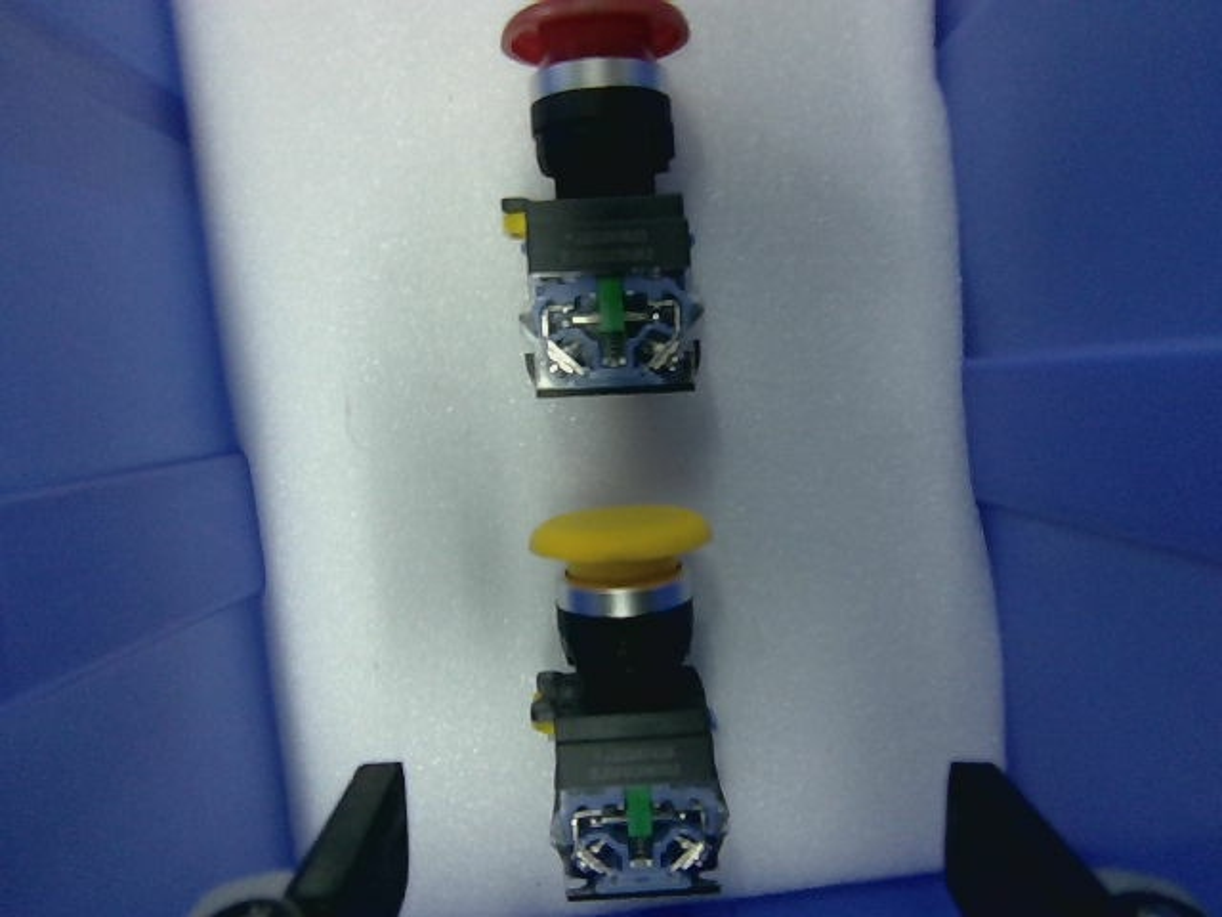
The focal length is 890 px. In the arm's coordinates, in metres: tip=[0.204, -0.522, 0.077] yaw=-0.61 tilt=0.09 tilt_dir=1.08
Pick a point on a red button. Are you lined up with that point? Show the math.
Red button: pixel (554, 29)
Going straight down, the gripper lands at: (678, 740)
Error right in the picture ≈ -0.021 m
Error up in the picture ≈ 0.142 m
Picture right, in the arm's axes = (cos(yaw), sin(yaw)) = (cos(-0.61), sin(-0.61)) = (0.820, -0.573)
Picture up, in the arm's axes = (-sin(yaw), cos(yaw)) = (0.573, 0.820)
Move = error right × picture right + error up × picture up = -0.021 × (0.820, -0.573) + 0.142 × (0.573, 0.820) = (0.064, 0.128) m
Goal = tip + move = (0.204, -0.522) + (0.064, 0.128) = (0.268, -0.394) m
Distance to move = √(0.064² + 0.128²) = 0.143 m
Lined up (within 0.02 m)? 0.143 ≥ 0.02, so no
